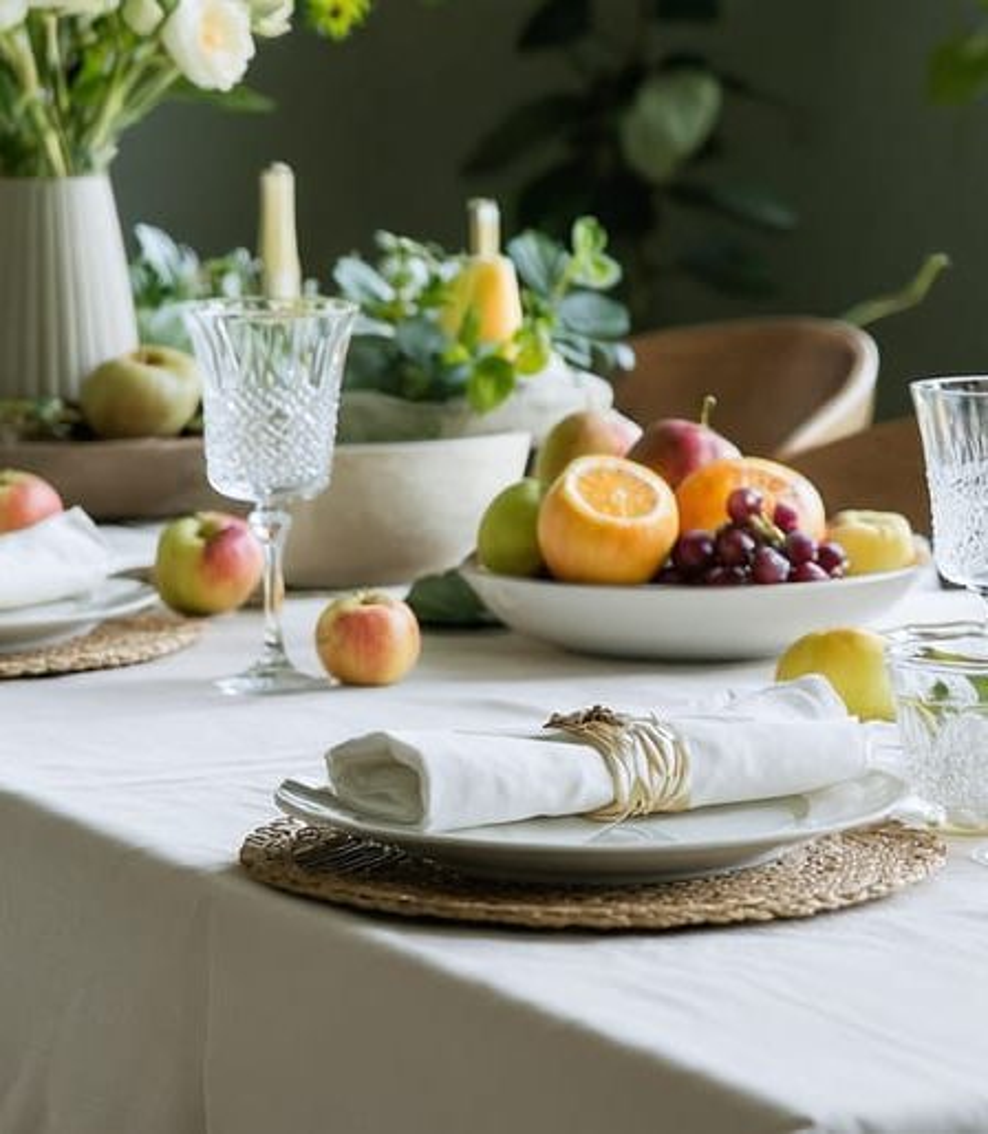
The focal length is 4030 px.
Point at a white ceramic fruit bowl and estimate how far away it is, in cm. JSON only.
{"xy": [686, 614], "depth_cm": 225.5}
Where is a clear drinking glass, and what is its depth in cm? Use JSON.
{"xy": [270, 431], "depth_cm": 223.1}
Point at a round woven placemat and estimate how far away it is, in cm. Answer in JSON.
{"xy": [592, 905], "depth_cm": 169.7}
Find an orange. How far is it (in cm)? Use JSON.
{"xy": [748, 475], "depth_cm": 233.5}
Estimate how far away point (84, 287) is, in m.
2.999
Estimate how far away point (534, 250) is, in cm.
306.1
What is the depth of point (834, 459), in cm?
312.1
